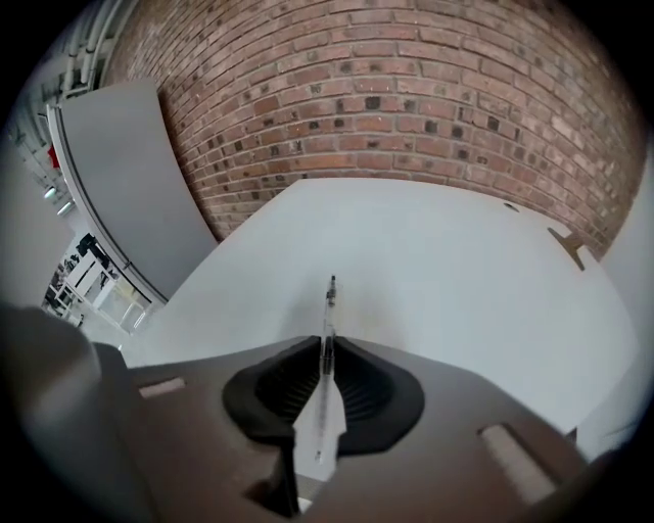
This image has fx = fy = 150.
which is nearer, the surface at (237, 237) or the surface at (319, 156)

the surface at (237, 237)

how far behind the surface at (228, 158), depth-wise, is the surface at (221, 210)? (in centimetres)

25.7cm

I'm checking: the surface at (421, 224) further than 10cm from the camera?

yes

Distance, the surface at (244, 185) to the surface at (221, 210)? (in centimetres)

31.8cm

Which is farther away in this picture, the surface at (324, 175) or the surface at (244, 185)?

the surface at (244, 185)

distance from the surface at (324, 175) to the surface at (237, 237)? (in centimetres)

41.6cm

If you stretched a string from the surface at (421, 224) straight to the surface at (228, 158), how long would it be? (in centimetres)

82.9cm

